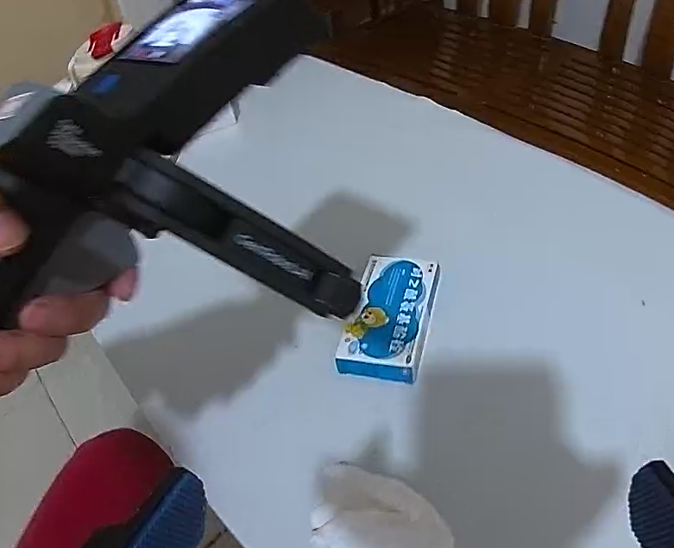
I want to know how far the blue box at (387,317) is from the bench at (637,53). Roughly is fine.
approx 115 cm
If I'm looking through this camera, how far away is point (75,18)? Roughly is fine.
129 cm or so.
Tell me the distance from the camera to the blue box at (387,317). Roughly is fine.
Around 41 cm.
